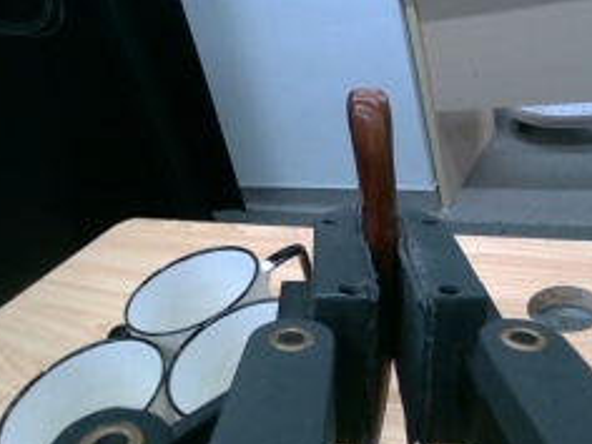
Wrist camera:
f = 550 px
Depth estimate for the spot at pixel (415, 13), please. In m, please. No need to be exact. Tell me briefly. The camera is 1.4 m from the spot at pixel (415, 13).
How much more distant than the spot at pixel (91, 249) is the spot at pixel (512, 124), in m? No need to be exact. Tell me briefly. by 1.4 m
In this picture, how far from the camera is the spot at pixel (181, 184), in m? No need to be exact. Tell me briefly. I'd say 1.7 m.
